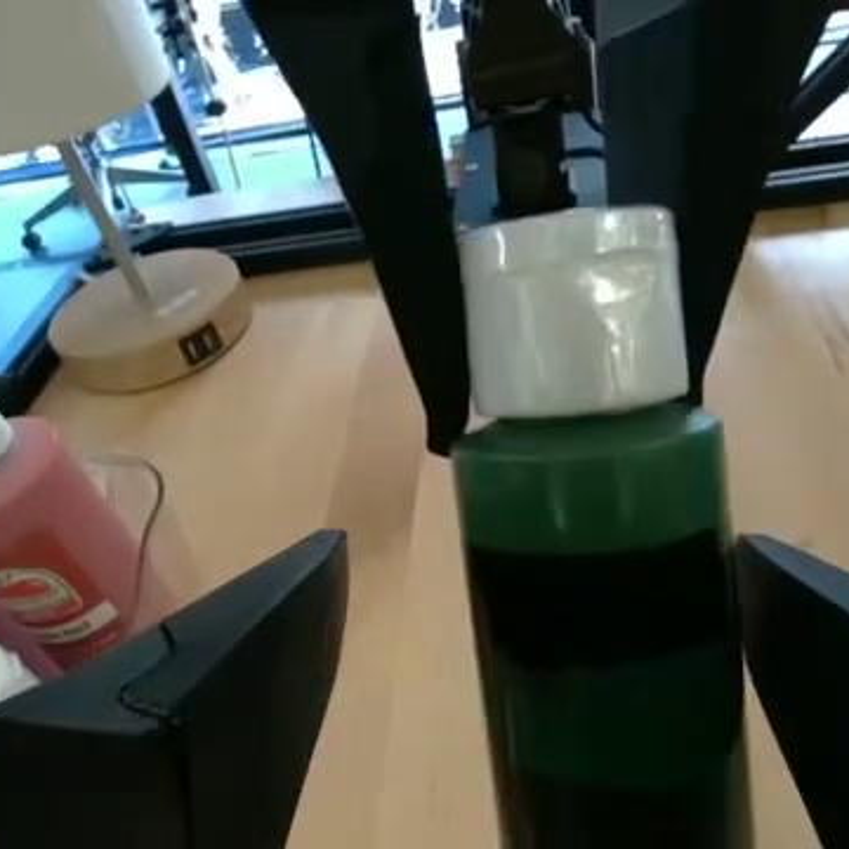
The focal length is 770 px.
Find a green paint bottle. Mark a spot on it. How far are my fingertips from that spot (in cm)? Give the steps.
Where the fingertips would meet: pixel (537, 565), depth ≈ 11.0 cm
Green paint bottle: pixel (593, 470), depth ≈ 8.3 cm
Ahead = object depth - fingertip depth = 8.3 - 11.0 = -2.7 cm
Right of the fingertips ≈ 0.4 cm
Down from the fingertips ≈ -1.5 cm
Straight-line distance = sqrt(ahead^2 + right^2 + down^2) = sqrt((-2.7)^2 + 0.4^2 + (-1.5)^2) = 3.1 cm
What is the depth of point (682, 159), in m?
0.091
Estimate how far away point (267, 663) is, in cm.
7.6
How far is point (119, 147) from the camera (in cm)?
279.2
